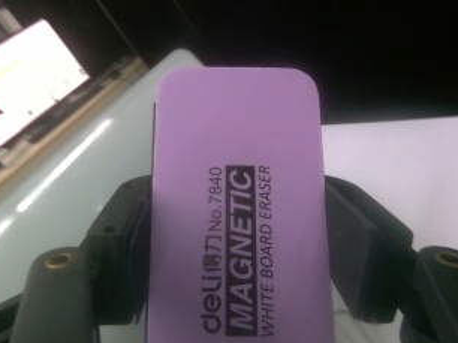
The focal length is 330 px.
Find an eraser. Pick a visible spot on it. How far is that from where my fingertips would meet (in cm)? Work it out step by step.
Where the fingertips would meet: at (231, 201), depth ≈ 11.4 cm
Eraser: at (240, 285), depth ≈ 7.7 cm
Forward = object depth − fingertip depth = 7.7 − 11.4 = -3.7 cm
Right of the fingertips ≈ -0.1 cm
Down from the fingertips ≈ 1.8 cm
Distance = √(forward² + right² + down²) = √((-3.7)² + (-0.1)² + 1.8²) = 4.1 cm
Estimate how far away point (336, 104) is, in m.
0.57
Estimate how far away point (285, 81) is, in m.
0.09
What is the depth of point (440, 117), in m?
0.43
